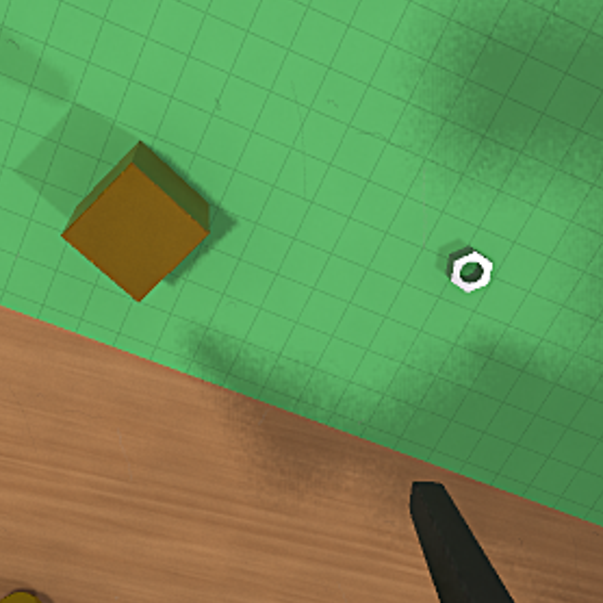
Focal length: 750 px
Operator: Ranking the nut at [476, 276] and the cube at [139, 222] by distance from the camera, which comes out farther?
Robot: The nut.
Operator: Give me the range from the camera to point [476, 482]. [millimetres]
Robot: 312 millimetres.
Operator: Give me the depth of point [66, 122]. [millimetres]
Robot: 232 millimetres.
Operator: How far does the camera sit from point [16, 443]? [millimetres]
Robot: 281 millimetres.
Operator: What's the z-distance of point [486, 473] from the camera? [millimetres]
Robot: 309 millimetres.
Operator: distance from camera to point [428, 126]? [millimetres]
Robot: 248 millimetres.
